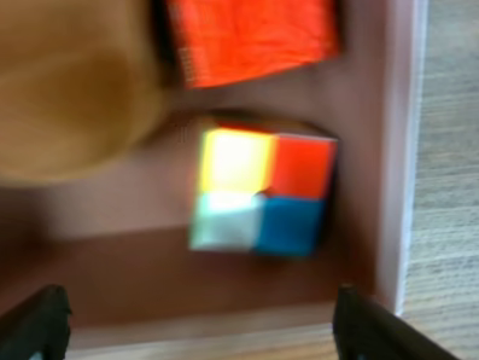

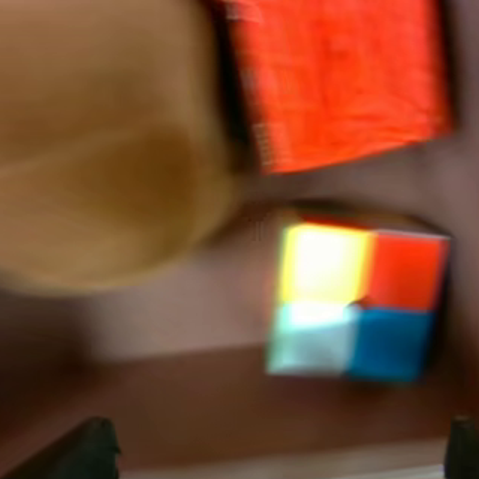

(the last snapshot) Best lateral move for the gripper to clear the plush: right.
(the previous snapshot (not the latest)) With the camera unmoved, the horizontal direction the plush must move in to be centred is right.
